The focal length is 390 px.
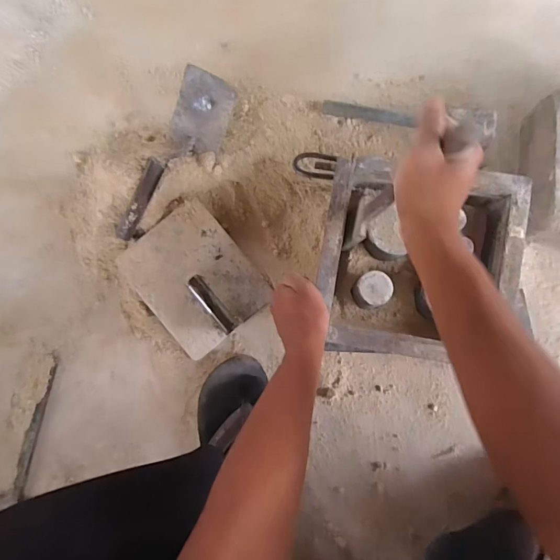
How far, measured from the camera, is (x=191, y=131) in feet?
2.038

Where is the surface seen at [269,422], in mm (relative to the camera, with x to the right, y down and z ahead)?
(-9, 121, 335)

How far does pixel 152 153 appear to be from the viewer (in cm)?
61.5

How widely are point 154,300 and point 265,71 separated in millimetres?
439

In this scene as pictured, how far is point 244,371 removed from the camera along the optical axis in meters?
0.599

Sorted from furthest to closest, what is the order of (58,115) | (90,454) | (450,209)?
(58,115) > (90,454) > (450,209)

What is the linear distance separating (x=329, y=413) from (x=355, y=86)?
53.8 cm

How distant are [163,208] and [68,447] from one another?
40.6 cm

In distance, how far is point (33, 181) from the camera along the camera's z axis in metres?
0.706

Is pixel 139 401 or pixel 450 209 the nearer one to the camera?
pixel 450 209

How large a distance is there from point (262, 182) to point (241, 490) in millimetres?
473

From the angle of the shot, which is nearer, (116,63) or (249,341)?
(249,341)

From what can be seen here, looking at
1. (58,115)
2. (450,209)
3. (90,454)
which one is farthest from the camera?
(58,115)

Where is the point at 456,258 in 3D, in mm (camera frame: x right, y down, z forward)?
(145, -17, 323)

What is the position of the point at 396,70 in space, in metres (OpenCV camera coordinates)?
(0.196, -0.353, 0.664)

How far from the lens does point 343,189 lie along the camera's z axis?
1.707 feet

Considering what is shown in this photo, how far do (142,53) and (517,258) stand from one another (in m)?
0.702

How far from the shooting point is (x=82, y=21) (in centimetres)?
73.2

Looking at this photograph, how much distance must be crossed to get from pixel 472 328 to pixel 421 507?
402 mm

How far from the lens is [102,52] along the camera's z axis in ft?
2.365

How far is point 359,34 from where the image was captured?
2.243ft

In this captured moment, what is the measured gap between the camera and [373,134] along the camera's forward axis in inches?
25.48
